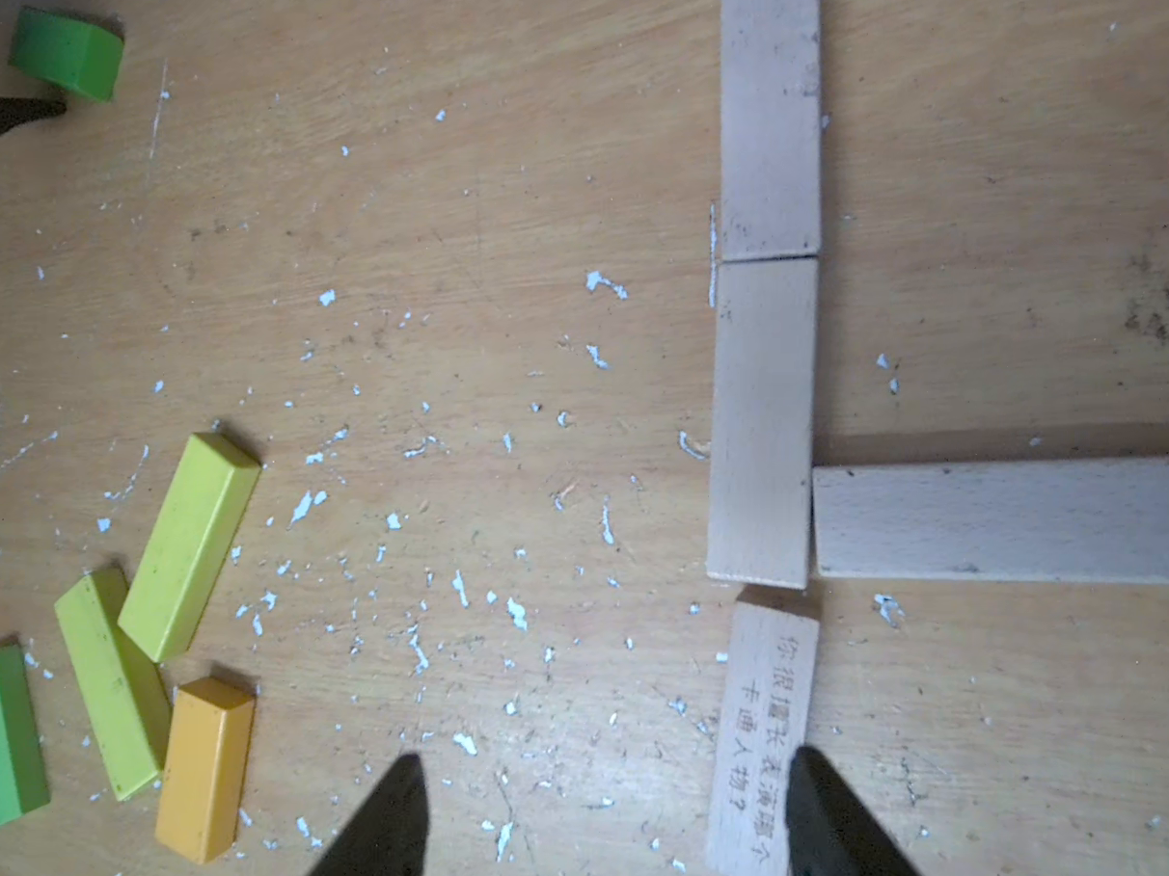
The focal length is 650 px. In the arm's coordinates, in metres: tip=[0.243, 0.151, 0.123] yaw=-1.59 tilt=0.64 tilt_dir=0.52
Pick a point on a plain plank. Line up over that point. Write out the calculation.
Plain plank: pixel (1092, 521)
Spot straight below the gripper: (722, 622)
Error right in the picture ≈ 0.093 m
Error up in the picture ≈ 0.033 m
Picture right, in the arm's axes = (cos(yaw), sin(yaw)) = (cos(-1.59), sin(-1.59)) = (-0.019, -1.000)
Picture up, in the arm's axes = (-sin(yaw), cos(yaw)) = (1.000, -0.019)
Move = error right × picture right + error up × picture up = 0.093 × (-0.019, -1.000) + 0.033 × (1.000, -0.019) = (0.031, -0.094) m
Goal = tip + move = (0.243, 0.151) + (0.031, -0.094) = (0.274, 0.057) m
Distance to move = √(0.031² + (-0.094)²) = 0.099 m
Already lined up (within 0.02 m)? 0.099 ≥ 0.02, so no
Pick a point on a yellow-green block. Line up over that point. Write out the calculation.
Yellow-green block: pixel (217, 473)
Spot straight below the gripper: (722, 622)
Error right in the picture ≈ -0.201 m
Error up in the picture ≈ 0.042 m
Picture right, in the arm's axes = (cos(yaw), sin(yaw)) = (cos(-1.59), sin(-1.59)) = (-0.019, -1.000)
Picture up, in the arm's axes = (-sin(yaw), cos(yaw)) = (1.000, -0.019)
Move = error right × picture right + error up × picture up = -0.201 × (-0.019, -1.000) + 0.042 × (1.000, -0.019) = (0.046, 0.200) m
Goal = tip + move = (0.243, 0.151) + (0.046, 0.200) = (0.289, 0.351) m
Distance to move = √(0.046² + 0.200²) = 0.205 m
Already lined up (within 0.02 m)? 0.205 ≥ 0.02, so no
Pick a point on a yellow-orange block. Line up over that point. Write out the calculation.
Yellow-orange block: pixel (210, 726)
Spot straight below the gripper: (722, 622)
Error right in the picture ≈ -0.201 m
Error up in the picture ≈ -0.052 m
Picture right, in the arm's axes = (cos(yaw), sin(yaw)) = (cos(-1.59), sin(-1.59)) = (-0.019, -1.000)
Picture up, in the arm's axes = (-sin(yaw), cos(yaw)) = (1.000, -0.019)
Move = error right × picture right + error up × picture up = -0.201 × (-0.019, -1.000) + (-0.052) × (1.000, -0.019) = (-0.048, 0.202) m
Goal = tip + move = (0.243, 0.151) + (-0.048, 0.202) = (0.195, 0.353) m
Distance to move = √((-0.048)² + 0.202²) = 0.208 m
Already lined up (within 0.02 m)? 0.208 ≥ 0.02, so no
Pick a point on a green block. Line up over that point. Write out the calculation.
Green block: pixel (5, 730)
Spot straight below the gripper: (722, 622)
Error right in the picture ≈ -0.337 m
Error up in the picture ≈ -0.072 m
Picture right, in the arm's axes = (cos(yaw), sin(yaw)) = (cos(-1.59), sin(-1.59)) = (-0.019, -1.000)
Picture up, in the arm's axes = (-sin(yaw), cos(yaw)) = (1.000, -0.019)
Move = error right × picture right + error up × picture up = -0.337 × (-0.019, -1.000) + (-0.072) × (1.000, -0.019) = (-0.066, 0.338) m
Goal = tip + move = (0.243, 0.151) + (-0.066, 0.338) = (0.177, 0.489) m
Distance to move = √((-0.066)² + 0.338²) = 0.344 m
Already lined up (within 0.02 m)? 0.344 ≥ 0.02, so no
